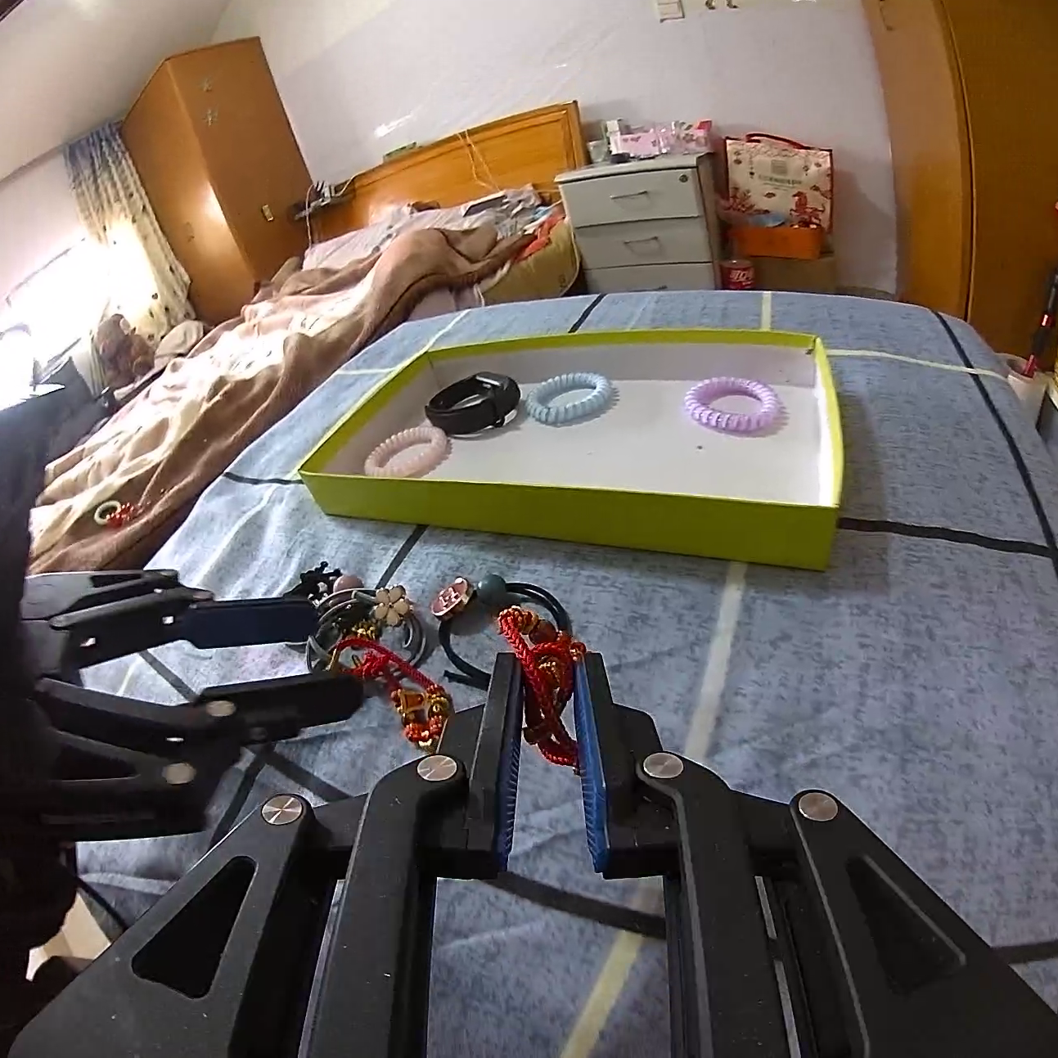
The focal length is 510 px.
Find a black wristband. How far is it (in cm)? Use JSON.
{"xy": [498, 394], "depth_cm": 29.5}
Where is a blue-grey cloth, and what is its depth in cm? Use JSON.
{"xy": [939, 679], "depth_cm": 12.7}
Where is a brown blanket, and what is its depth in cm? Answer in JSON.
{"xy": [375, 299], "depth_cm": 83.2}
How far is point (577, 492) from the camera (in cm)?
19.2
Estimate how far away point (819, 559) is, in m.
0.169
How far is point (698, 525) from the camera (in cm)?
18.1
